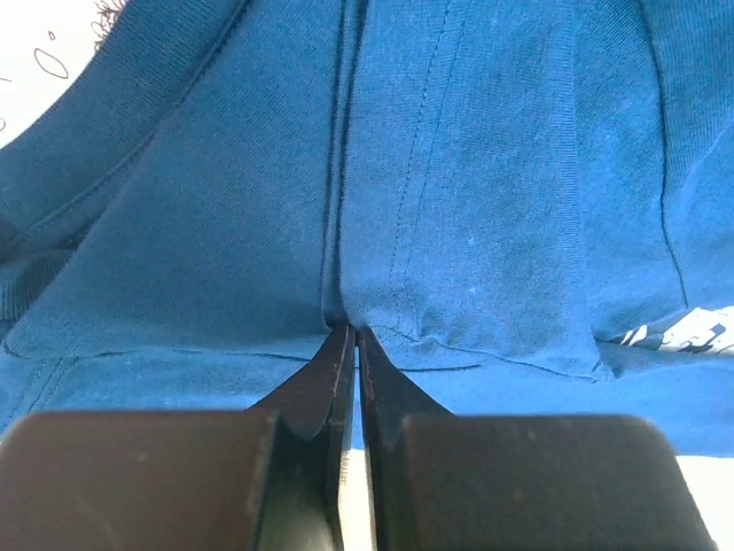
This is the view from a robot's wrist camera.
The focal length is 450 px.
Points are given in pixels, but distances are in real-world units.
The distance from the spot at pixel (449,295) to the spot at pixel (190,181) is 8.9 centimeters.
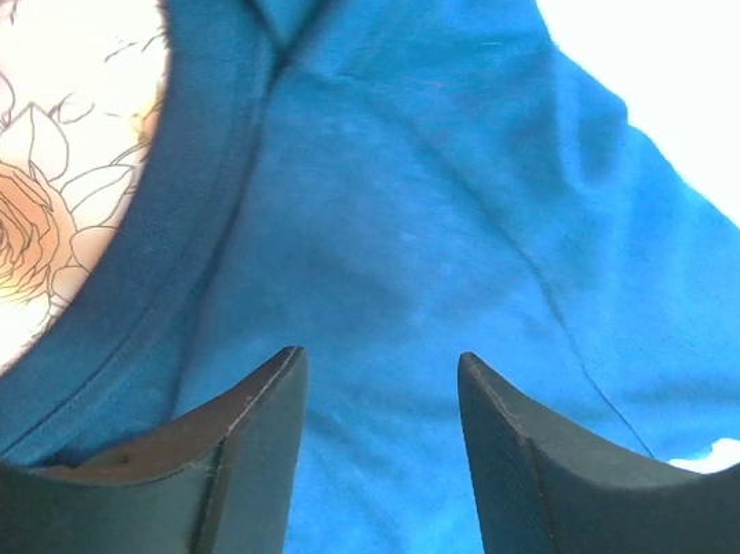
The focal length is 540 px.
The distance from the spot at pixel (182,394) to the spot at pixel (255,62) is 9.8 centimeters.
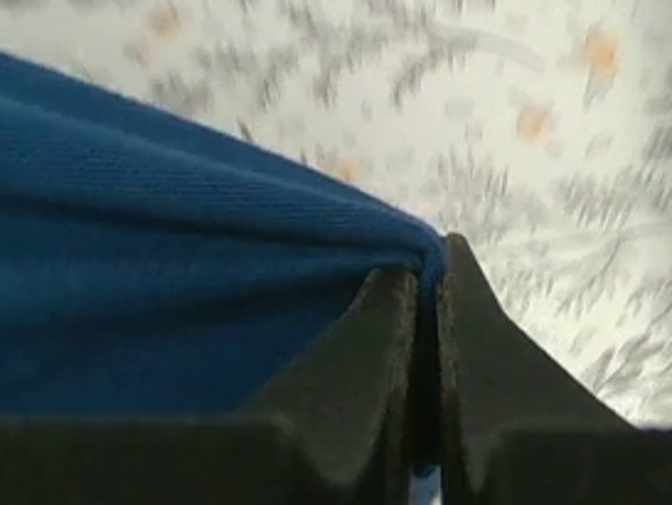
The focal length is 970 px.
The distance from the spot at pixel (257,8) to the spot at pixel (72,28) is 7.4 centimeters.
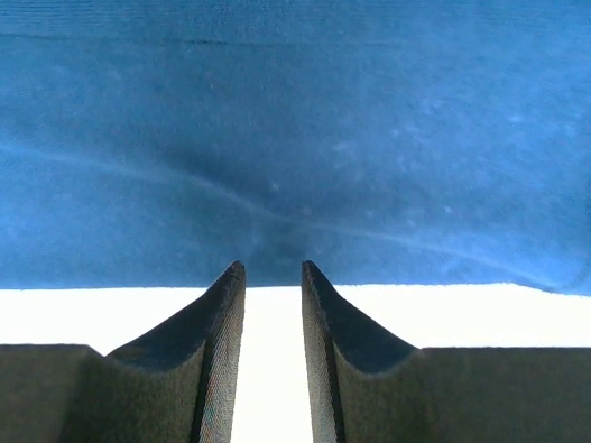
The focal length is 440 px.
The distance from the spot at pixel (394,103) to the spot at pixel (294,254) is 6.1 centimeters.
